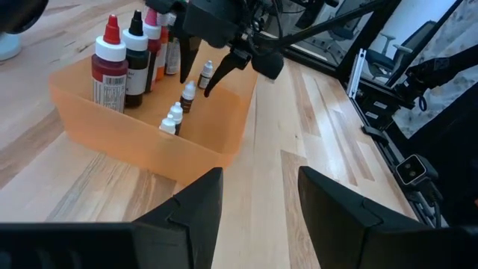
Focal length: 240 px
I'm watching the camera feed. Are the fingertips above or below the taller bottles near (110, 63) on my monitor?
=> Below.
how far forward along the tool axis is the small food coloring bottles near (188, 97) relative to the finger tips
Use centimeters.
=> 24.6 centimeters.
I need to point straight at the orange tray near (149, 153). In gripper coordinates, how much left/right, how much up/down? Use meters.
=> Left: 0.103 meters and down: 0.044 meters.
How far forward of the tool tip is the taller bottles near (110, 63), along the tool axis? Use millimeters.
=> 155 millimeters.
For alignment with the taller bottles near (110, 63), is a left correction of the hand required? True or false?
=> True.
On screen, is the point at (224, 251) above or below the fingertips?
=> Below.
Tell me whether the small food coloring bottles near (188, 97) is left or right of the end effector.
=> Left.
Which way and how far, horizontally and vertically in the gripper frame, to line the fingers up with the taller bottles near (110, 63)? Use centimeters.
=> Left: 14.1 centimeters and up: 4.2 centimeters.
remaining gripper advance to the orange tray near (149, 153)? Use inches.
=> 5.0 inches.
